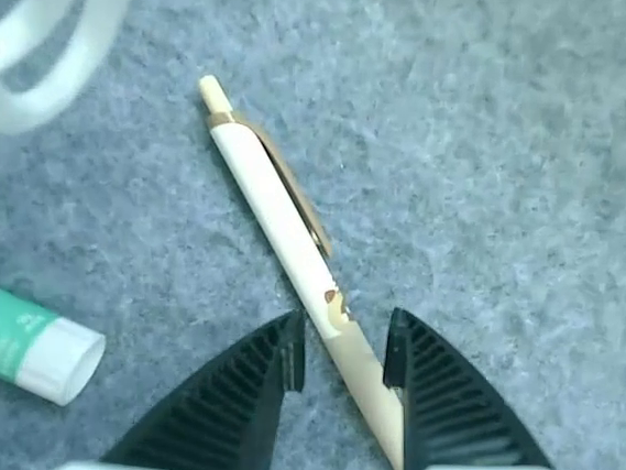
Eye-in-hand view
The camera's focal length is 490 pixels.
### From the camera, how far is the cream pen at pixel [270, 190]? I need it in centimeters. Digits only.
13.4

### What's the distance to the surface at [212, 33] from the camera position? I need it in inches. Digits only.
5.6

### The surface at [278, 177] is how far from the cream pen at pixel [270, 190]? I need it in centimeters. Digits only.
0.5

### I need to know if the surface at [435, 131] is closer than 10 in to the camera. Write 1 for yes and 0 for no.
1

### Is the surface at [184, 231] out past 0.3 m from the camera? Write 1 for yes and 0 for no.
0

